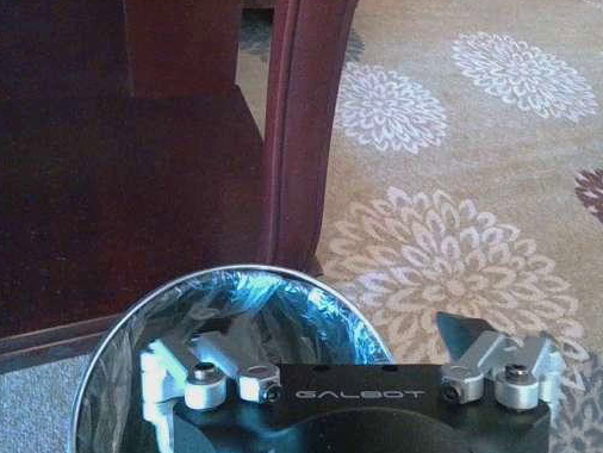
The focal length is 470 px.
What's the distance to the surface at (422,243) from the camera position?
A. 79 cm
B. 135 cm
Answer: A
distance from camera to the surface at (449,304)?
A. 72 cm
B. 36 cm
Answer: A
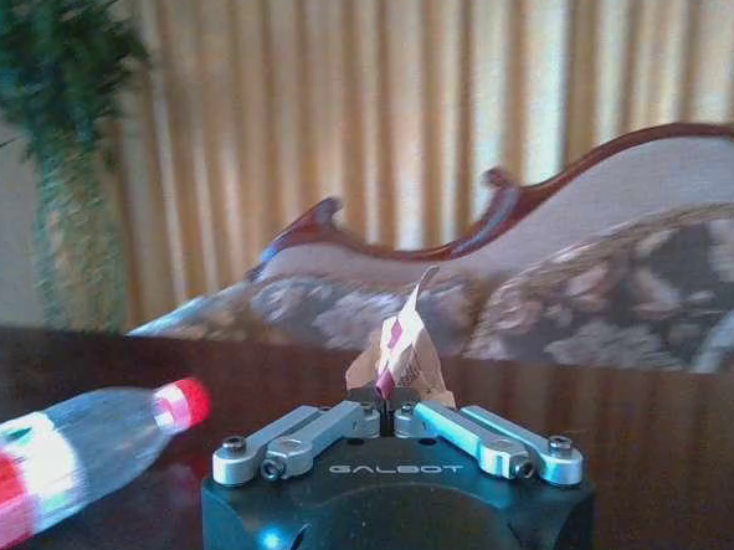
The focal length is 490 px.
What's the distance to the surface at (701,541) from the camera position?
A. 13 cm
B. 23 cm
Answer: B
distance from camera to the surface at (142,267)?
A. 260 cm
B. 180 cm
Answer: A
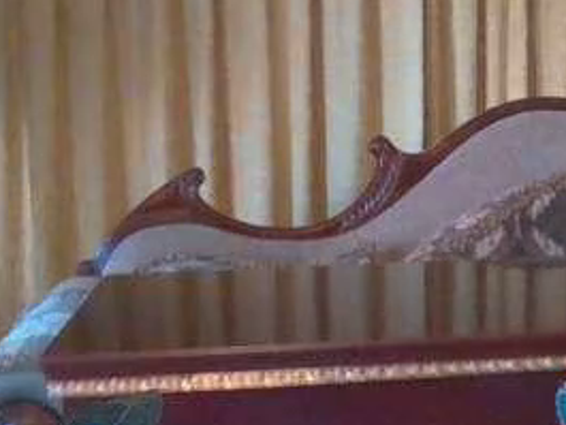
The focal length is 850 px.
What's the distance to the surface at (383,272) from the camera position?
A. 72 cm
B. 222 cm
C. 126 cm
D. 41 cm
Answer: C
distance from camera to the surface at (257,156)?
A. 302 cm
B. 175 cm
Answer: A
